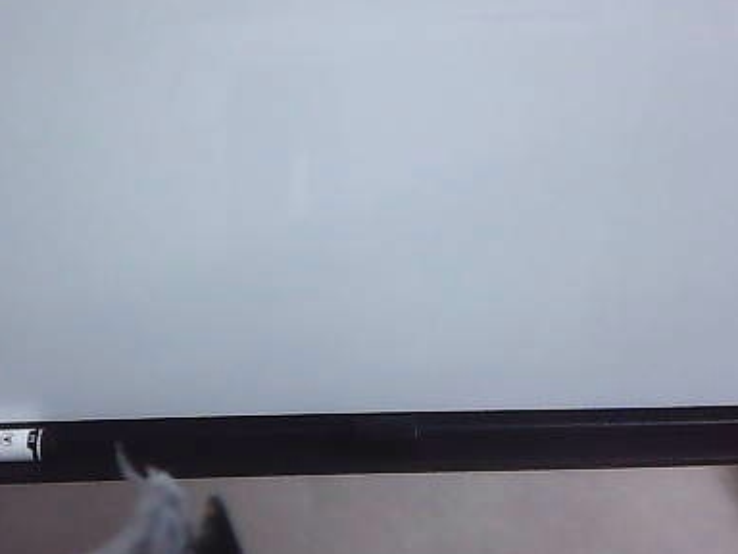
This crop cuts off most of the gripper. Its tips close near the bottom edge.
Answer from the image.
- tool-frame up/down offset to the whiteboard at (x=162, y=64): Down 6.2 cm
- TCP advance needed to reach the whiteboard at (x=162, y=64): 29.7 cm
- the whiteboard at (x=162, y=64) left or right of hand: Left
